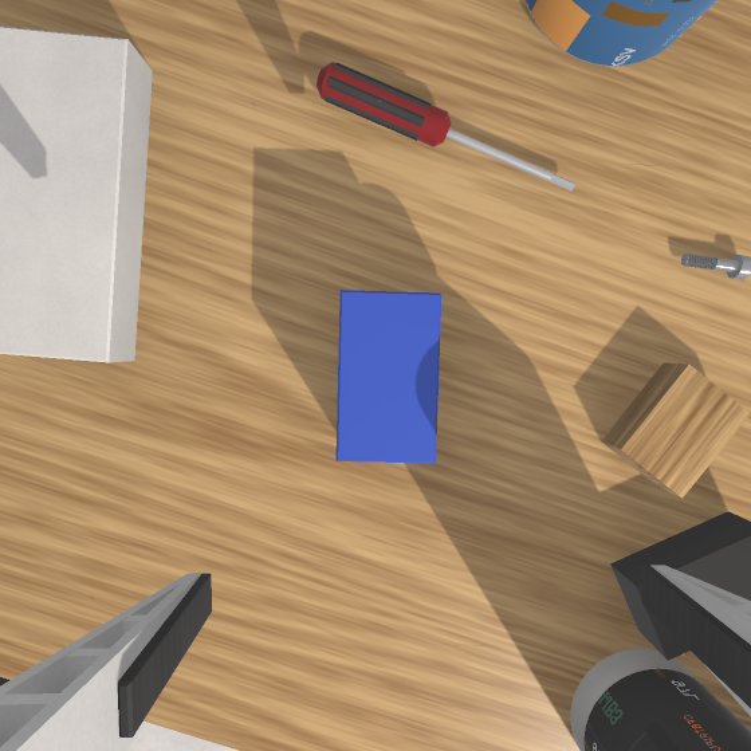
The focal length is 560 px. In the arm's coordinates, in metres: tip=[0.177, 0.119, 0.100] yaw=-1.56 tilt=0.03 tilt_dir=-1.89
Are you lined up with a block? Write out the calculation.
Block: pixel (388, 376)
Going straight down, the gripper lands at: (395, 472)
Gap right in the picture ≈ -0.005 m
Gap up in the picture ≈ 0.042 m
Picture right, in the arm's axes = (cos(yaw), sin(yaw)) = (cos(-1.56), sin(-1.56)) = (0.011, -1.000)
Picture up, in the arm's axes = (-sin(yaw), cos(yaw)) = (1.000, 0.011)
Move = gap right · picture right + gap up · picture up = -0.005 · (0.011, -1.000) + 0.042 · (1.000, 0.011) = (0.042, 0.005) m
Goal = tip + move = (0.177, 0.119) + (0.042, 0.005) = (0.219, 0.124) m
Length of the move = √(0.042² + 0.005²) = 0.042 m
Lined up (within 0.02 m)? 0.042 ≥ 0.02, so no
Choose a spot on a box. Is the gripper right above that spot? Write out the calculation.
Box: pixel (71, 193)
Going straight down, the gripper lands at: (395, 472)
Gap right in the picture ≈ -0.115 m
Gap up in the picture ≈ 0.109 m
Picture right, in the arm's axes = (cos(yaw), sin(yaw)) = (cos(-1.56), sin(-1.56)) = (0.011, -1.000)
Picture up, in the arm's axes = (-sin(yaw), cos(yaw)) = (1.000, 0.011)
Move = gap right · picture right + gap up · picture up = -0.115 · (0.011, -1.000) + 0.109 · (1.000, 0.011) = (0.108, 0.116) m
Goal = tip + move = (0.177, 0.119) + (0.108, 0.116) = (0.285, 0.235) m
Length of the move = √(0.108² + 0.116²) = 0.158 m
Lined up (within 0.02 m)? 0.158 ≥ 0.02, so no
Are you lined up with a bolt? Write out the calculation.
Bolt: pixel (731, 266)
Going straight down, the gripper lands at: (395, 472)
Gap right in the picture ≈ 0.136 m
Gap up in the picture ≈ 0.082 m
Picture right, in the arm's axes = (cos(yaw), sin(yaw)) = (cos(-1.56), sin(-1.56)) = (0.011, -1.000)
Picture up, in the arm's axes = (-sin(yaw), cos(yaw)) = (1.000, 0.011)
Move = gap right · picture right + gap up · picture up = 0.136 · (0.011, -1.000) + 0.082 · (1.000, 0.011) = (0.083, -0.135) m
Goal = tip + move = (0.177, 0.119) + (0.083, -0.135) = (0.260, -0.016) m
Length of the move = √(0.083² + (-0.135)²) = 0.158 m
Lined up (within 0.02 m)? 0.158 ≥ 0.02, so no
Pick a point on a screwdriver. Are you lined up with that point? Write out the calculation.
Screwdriver: pixel (407, 114)
Going straight down, the gripper lands at: (395, 472)
Gap right in the picture ≈ 0.007 m
Gap up in the picture ≈ 0.139 m
Picture right, in the arm's axes = (cos(yaw), sin(yaw)) = (cos(-1.56), sin(-1.56)) = (0.011, -1.000)
Picture up, in the arm's axes = (-sin(yaw), cos(yaw)) = (1.000, 0.011)
Move = gap right · picture right + gap up · picture up = 0.007 · (0.011, -1.000) + 0.139 · (1.000, 0.011) = (0.139, -0.005) m
Goal = tip + move = (0.177, 0.119) + (0.139, -0.005) = (0.316, 0.114) m
Length of the move = √(0.139² + (-0.005)²) = 0.139 m
Lined up (within 0.02 m)? 0.139 ≥ 0.02, so no
